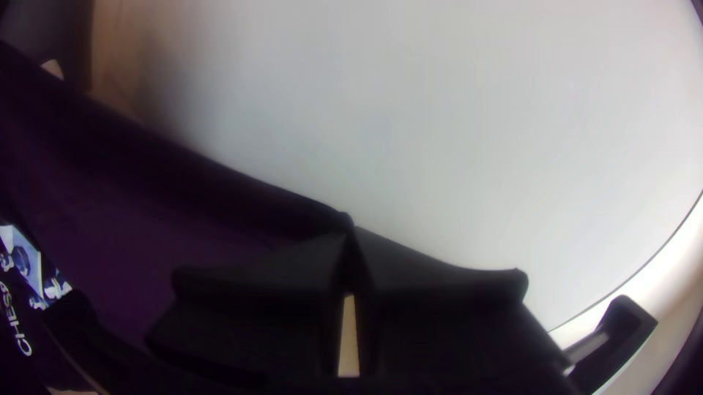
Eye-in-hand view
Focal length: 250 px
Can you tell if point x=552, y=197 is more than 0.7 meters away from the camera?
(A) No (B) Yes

(A)

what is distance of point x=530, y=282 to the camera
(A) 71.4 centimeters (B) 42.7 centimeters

(B)

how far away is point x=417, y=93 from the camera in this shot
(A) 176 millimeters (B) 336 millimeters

(B)

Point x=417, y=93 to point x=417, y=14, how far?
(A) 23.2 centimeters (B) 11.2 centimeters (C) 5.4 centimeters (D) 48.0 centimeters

(B)

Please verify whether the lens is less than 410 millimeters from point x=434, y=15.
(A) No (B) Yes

(B)

